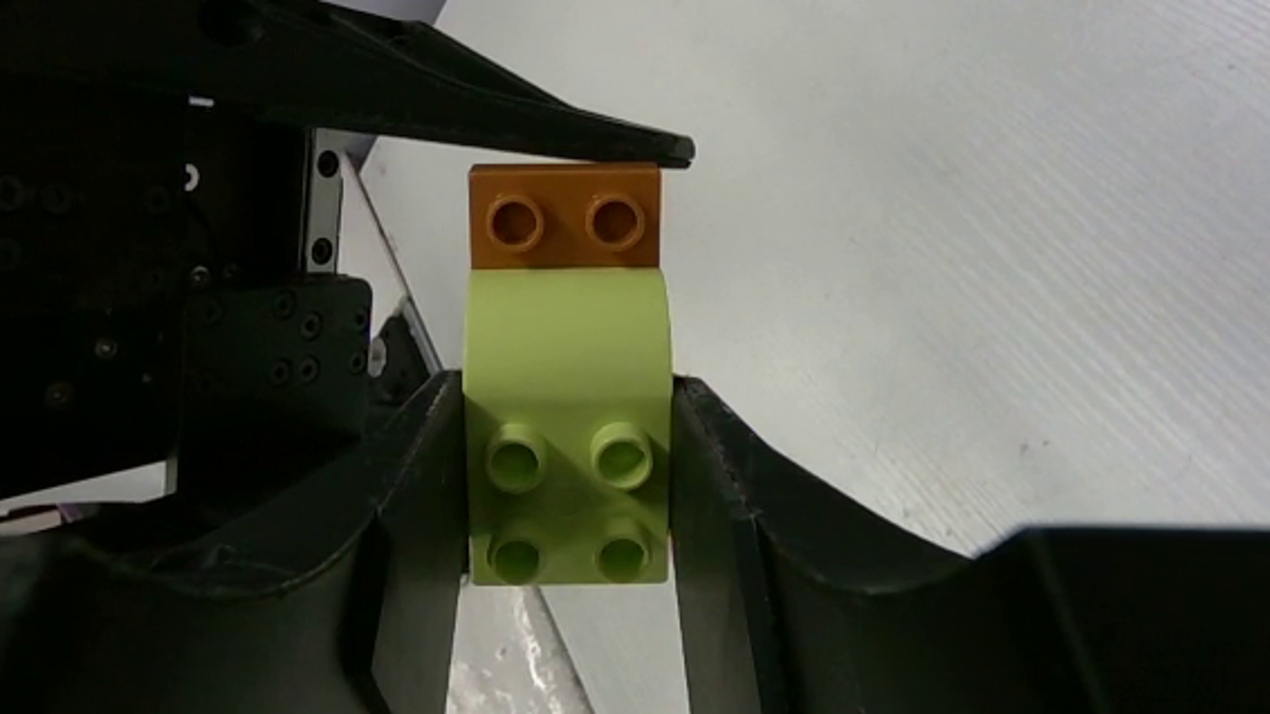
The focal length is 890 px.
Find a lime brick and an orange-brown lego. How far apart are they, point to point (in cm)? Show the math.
Lime brick: at (568, 344), depth ~ 13.3 cm
Orange-brown lego: at (555, 214), depth ~ 14.3 cm
Difference across the image ~ 2.0 cm
Depth difference = 14.3 - 13.3 = 1.0 cm
Total distance = sqrt(difference across the image**2 + depth difference**2) = sqrt(2.0**2 + 1.0**2) = 2.2 cm
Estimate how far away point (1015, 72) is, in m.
0.329
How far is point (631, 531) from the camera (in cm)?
13.4
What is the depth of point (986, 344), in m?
0.324
